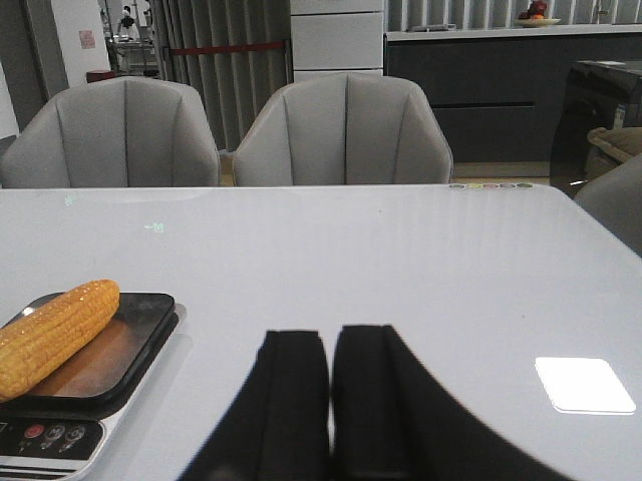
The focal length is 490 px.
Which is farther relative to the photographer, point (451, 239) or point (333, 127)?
point (333, 127)

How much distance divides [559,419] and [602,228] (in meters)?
0.398

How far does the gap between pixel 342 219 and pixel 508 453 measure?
2.195 feet

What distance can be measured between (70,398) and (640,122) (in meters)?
1.785

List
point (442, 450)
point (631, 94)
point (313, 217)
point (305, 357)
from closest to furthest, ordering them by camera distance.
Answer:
point (442, 450) < point (305, 357) < point (313, 217) < point (631, 94)

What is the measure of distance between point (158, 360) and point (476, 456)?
380 millimetres

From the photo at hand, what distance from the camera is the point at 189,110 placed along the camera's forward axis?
3.781 feet

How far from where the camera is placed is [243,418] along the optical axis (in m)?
0.083

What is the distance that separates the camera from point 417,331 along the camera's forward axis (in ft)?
1.532

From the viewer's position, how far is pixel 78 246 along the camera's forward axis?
0.687m

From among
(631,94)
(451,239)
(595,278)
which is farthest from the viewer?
(631,94)

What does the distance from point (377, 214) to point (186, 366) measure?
41.0cm

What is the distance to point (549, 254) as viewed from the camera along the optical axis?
24.00 inches

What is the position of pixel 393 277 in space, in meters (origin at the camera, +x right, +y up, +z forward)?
(0.087, -0.055, 0.567)

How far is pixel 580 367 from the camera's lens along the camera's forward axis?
1.356 ft

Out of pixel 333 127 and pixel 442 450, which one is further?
pixel 333 127

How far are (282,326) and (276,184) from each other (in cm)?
70.3

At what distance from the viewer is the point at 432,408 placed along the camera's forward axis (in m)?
0.082

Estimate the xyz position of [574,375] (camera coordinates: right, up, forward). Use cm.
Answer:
(20.8, -11.9, 40.4)

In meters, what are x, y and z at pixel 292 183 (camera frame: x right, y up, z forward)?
(-0.061, 0.107, 1.175)

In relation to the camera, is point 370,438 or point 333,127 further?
point 333,127

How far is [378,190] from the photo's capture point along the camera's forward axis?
0.860m

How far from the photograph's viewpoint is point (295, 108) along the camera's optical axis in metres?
1.165
